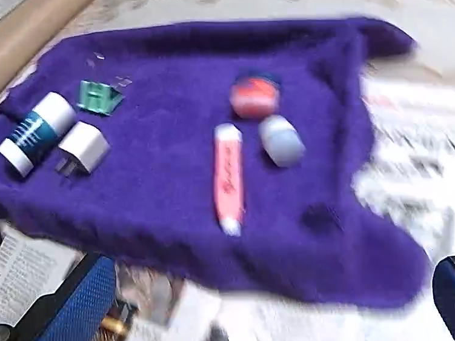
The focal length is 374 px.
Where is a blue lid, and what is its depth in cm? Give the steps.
Pixel: (268, 78)
Opposite edges: (239, 75), (279, 79)
Size in the image = √((279 − 239)² + (79 − 75)²) = 40 px
Actual size ≈ 3.2 cm
Depth = focal length × actual size / size in the image = 374 × 3.2 / 40 = 29.9 cm
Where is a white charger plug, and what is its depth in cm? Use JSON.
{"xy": [85, 147], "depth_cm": 25.6}
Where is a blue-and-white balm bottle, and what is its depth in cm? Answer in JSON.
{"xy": [36, 132], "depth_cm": 27.2}
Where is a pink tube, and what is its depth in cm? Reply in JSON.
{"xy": [229, 176], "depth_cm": 23.3}
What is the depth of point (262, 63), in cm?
32.5
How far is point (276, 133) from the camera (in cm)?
24.0
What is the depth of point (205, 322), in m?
0.189
